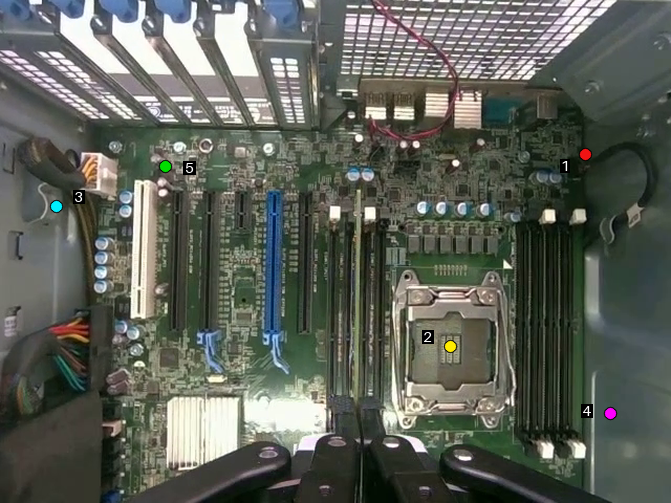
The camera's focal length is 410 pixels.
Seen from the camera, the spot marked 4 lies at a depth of 250 millimetres.
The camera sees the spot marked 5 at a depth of 269 millimetres.
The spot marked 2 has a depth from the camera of 269 millimetres.
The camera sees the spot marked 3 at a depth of 230 millimetres.
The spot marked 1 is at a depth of 278 millimetres.
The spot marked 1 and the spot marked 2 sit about 160 millimetres from each other.
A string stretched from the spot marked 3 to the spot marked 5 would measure 68 millimetres.
